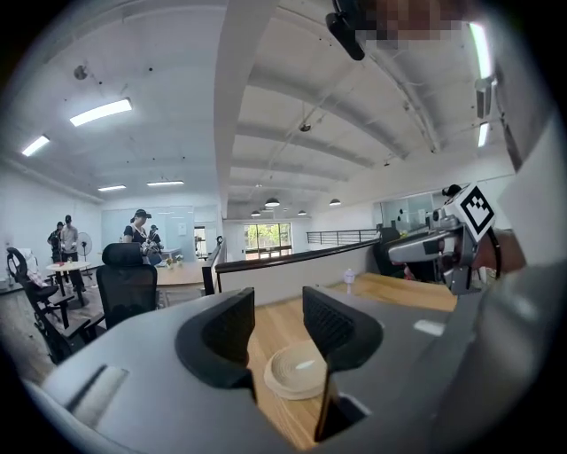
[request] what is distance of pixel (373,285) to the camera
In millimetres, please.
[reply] 823 mm
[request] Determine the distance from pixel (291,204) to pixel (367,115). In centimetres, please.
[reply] 475.2 cm
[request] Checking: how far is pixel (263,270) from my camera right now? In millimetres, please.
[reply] 771 mm
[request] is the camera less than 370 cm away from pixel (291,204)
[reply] no
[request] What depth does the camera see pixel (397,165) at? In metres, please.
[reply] 4.169 m
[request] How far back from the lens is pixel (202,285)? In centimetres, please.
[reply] 110.9 cm
